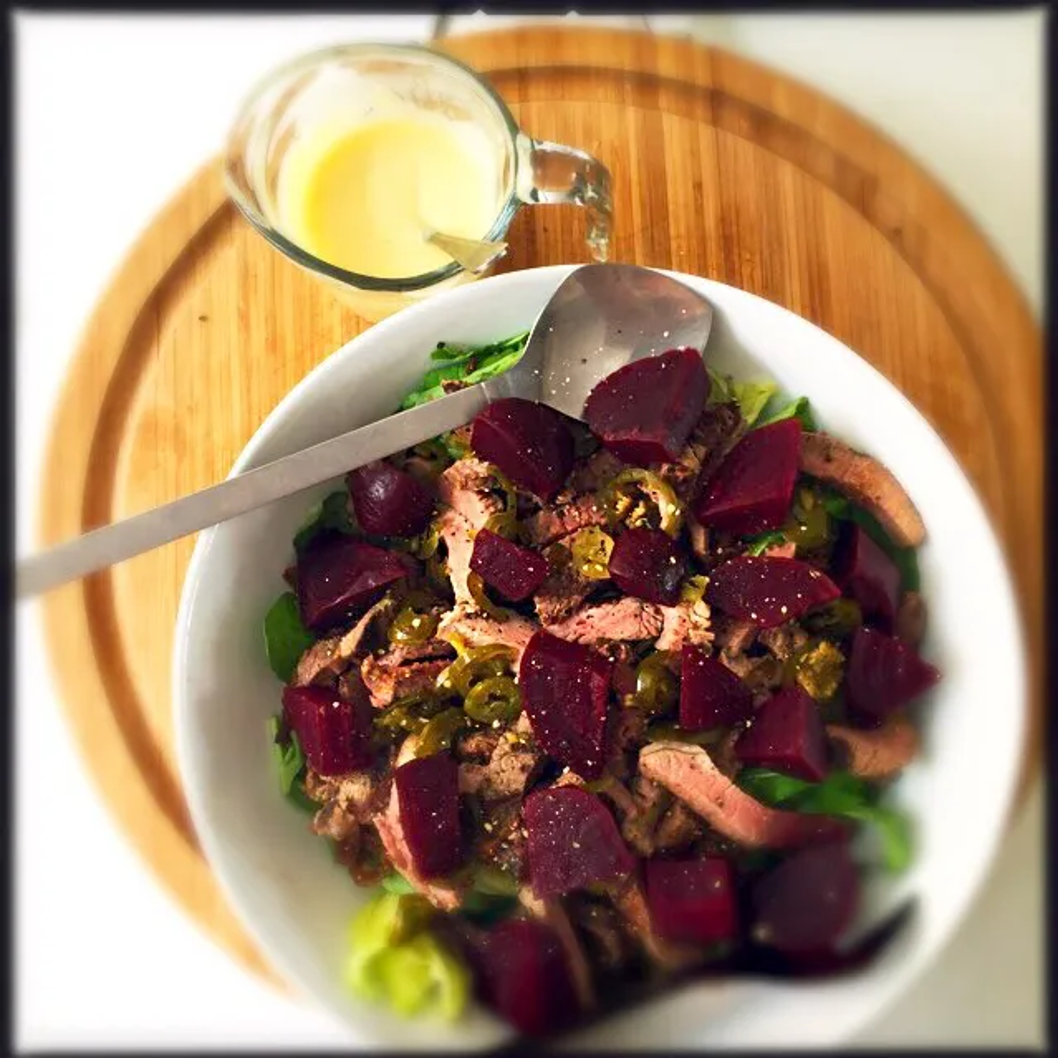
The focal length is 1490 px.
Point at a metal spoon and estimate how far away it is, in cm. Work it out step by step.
Location: (542, 375)
Endpoints: (15, 593), (701, 295)
Size in the image = sqrt((701 - 15)^2 + (593 - 295)^2) = 748 px
Real size ≈ 21.7 cm
Depth = focal length * real size / size in the image = 1490 * 21.7 / 748 = 43.2 cm
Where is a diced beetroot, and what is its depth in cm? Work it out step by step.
Location: (567, 701)
Endpoints: (548, 633), (588, 777)
Size in the image = sqrt((588 - 548)^2 + (777 - 633)^2) = 149 px
Real size ≈ 4.2 cm
Depth = focal length * real size / size in the image = 1490 * 4.2 / 149 = 42.0 cm
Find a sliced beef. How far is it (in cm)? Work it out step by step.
Location: (729, 800)
Endpoints: (639, 754), (833, 836)
Size in the image = sqrt((833 - 639)^2 + (836 - 754)^2) = 211 px
Real size ≈ 6.0 cm
Depth = focal length * real size / size in the image = 1490 * 6.0 / 211 = 42.4 cm
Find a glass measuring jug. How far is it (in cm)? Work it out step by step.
Location: (393, 98)
Endpoints: (230, 134), (608, 187)
Size in the image = sqrt((608 - 230)^2 + (187 - 134)^2) = 382 px
Real size ≈ 12.2 cm
Depth = focal length * real size / size in the image = 1490 * 12.2 / 382 = 47.6 cm
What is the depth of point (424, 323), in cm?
43.1
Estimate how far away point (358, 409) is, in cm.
44.0
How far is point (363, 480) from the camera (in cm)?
42.7
